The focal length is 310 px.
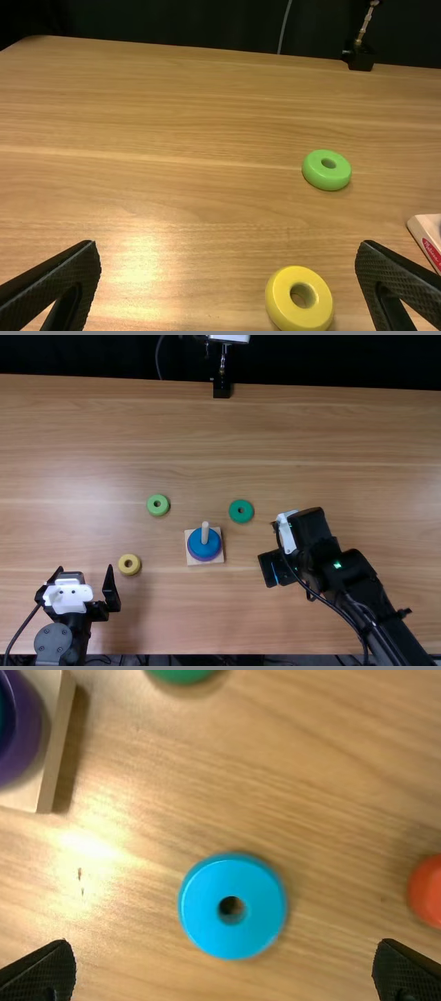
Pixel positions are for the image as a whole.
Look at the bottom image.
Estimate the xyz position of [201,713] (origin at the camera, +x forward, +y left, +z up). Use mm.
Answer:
(189, 11, 74)

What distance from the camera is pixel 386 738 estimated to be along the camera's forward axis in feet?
0.60

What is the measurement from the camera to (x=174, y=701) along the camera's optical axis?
19.0 centimetres

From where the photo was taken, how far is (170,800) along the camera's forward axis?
19.3cm

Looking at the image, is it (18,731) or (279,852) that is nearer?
(18,731)

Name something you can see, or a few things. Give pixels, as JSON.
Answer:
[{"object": "light blue ring", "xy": [232, 906]}]

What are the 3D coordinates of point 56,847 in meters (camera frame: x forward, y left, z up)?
(0.198, 0.104, -0.007)

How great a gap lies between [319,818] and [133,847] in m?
0.12

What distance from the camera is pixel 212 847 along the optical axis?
7.58 inches

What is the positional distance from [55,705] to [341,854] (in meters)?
0.19

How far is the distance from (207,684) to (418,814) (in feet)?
0.48

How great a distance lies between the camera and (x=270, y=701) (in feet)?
0.61

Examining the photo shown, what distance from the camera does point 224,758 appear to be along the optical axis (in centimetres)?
19.0

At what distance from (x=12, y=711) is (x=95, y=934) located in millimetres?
134

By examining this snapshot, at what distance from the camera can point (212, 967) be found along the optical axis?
0.20 metres

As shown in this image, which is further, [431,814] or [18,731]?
[431,814]

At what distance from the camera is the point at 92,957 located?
0.20 metres
